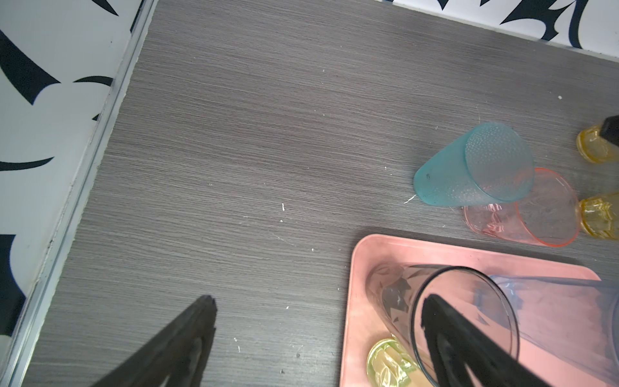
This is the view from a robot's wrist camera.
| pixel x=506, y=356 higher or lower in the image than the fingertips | lower |
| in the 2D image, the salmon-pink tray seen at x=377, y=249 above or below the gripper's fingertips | above |
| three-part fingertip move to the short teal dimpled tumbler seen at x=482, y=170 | right 16.7 cm, then up 0.3 cm, then forward 13.5 cm |
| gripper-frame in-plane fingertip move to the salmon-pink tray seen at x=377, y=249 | right 8.6 cm, then down 12.0 cm |
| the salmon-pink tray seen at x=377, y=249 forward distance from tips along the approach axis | 16.7 cm |
